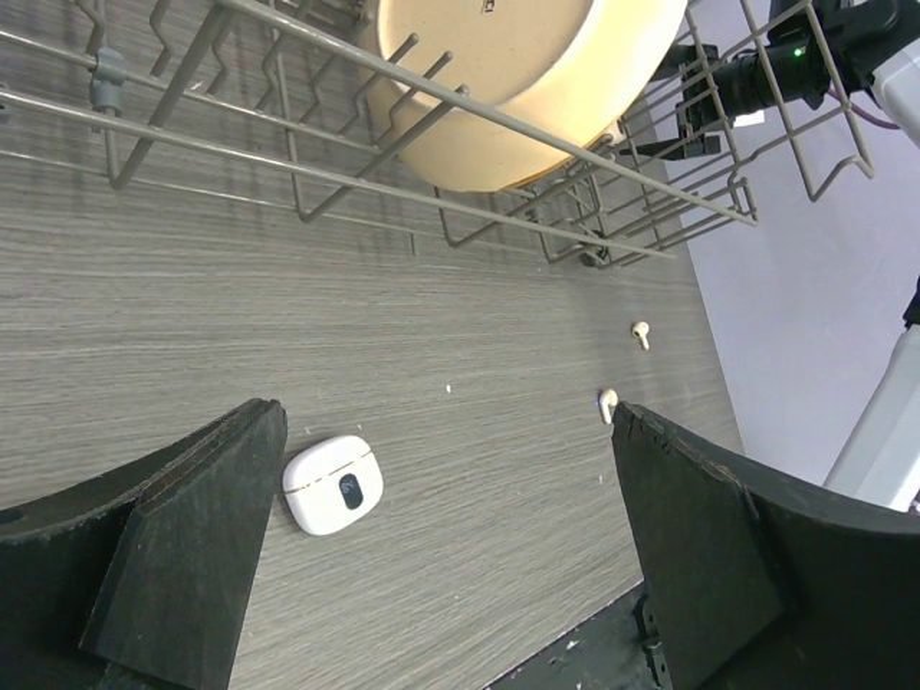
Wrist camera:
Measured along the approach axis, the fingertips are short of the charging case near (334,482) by 5.0 centimetres.
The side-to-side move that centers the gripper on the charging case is 6.1 centimetres left.
